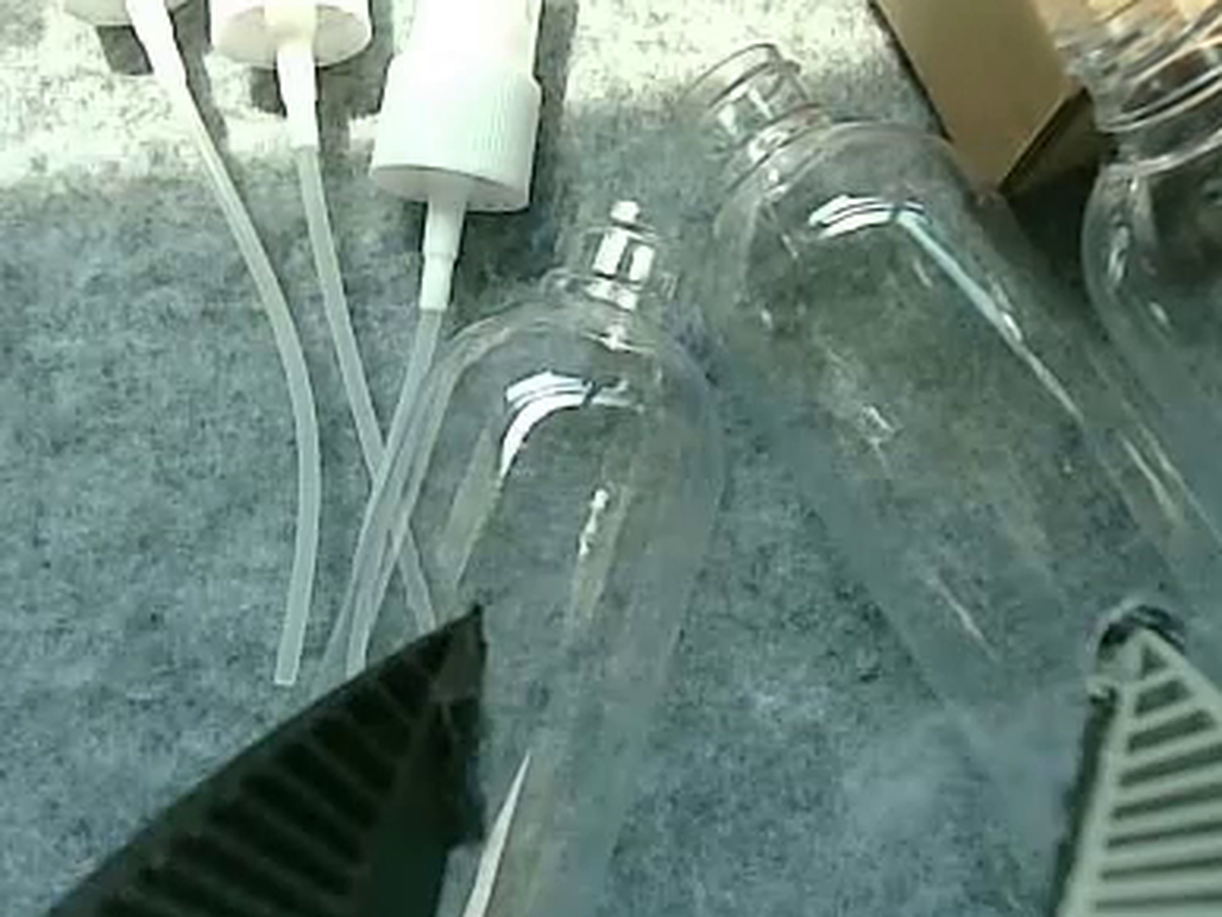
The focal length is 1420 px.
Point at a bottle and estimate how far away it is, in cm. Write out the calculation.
Position in the image: (981, 467)
Edge pixels: (841, 550), (1102, 363)
Size in pixels = √((1102 − 841)² + (550 − 363)²) = 321 px
Real size ≈ 4.6 cm
Distance = focal length × real size / size in pixels = 1420 × 4.6 / 321 = 20.3 cm
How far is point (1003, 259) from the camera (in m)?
0.21
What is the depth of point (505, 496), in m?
0.21
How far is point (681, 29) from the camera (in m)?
0.22
